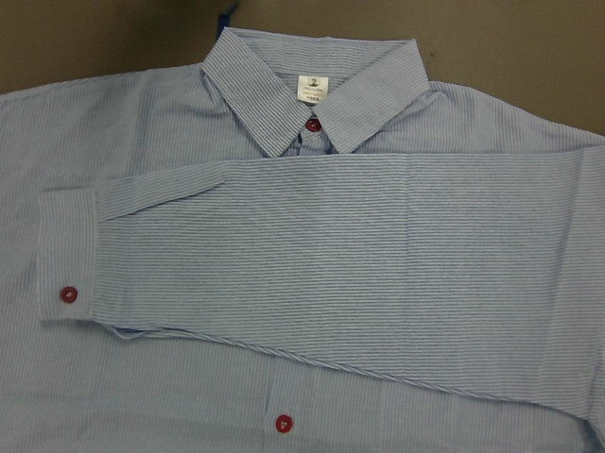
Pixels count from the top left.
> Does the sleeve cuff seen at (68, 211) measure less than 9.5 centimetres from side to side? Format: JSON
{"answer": true}
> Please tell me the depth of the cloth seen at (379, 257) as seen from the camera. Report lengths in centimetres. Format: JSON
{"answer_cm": 34.9}
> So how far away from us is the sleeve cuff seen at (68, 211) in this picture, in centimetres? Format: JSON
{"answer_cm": 35.3}
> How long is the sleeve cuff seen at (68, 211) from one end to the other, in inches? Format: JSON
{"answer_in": 4.0}
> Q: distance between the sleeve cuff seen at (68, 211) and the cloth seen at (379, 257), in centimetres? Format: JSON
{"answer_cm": 25.3}
